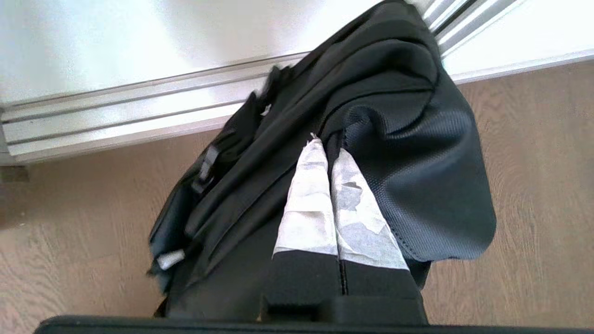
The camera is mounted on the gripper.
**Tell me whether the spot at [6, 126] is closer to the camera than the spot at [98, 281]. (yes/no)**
Yes

